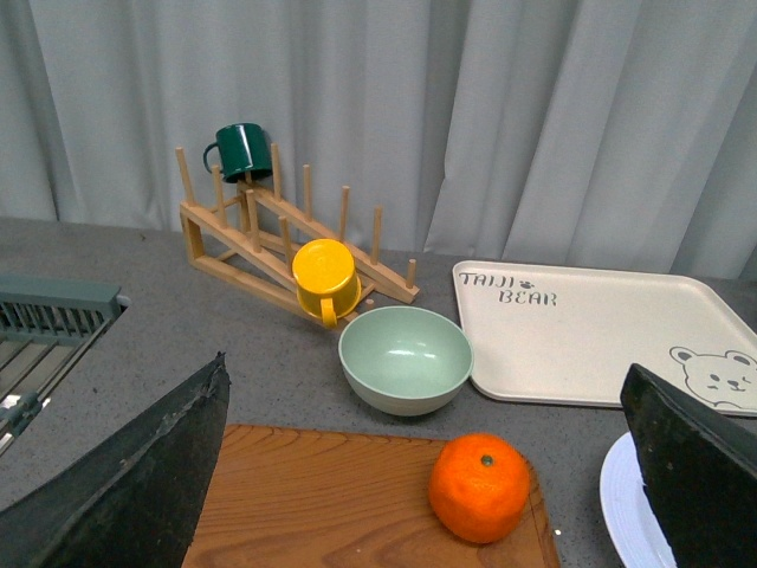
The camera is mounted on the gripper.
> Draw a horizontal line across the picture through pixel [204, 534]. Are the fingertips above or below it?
above
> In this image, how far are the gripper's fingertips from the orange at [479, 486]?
0.263m
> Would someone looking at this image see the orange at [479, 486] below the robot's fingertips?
yes
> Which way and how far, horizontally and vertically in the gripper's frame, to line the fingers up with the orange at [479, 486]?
0.061m to the right, then 0.216m down
